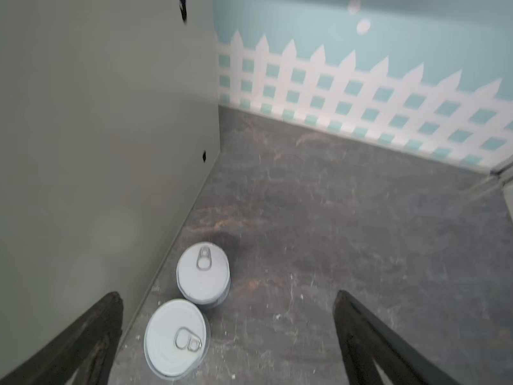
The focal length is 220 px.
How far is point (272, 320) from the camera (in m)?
0.321
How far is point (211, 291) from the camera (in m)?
0.288
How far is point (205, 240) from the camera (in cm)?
38.6
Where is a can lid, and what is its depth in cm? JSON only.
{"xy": [204, 277], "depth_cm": 29.7}
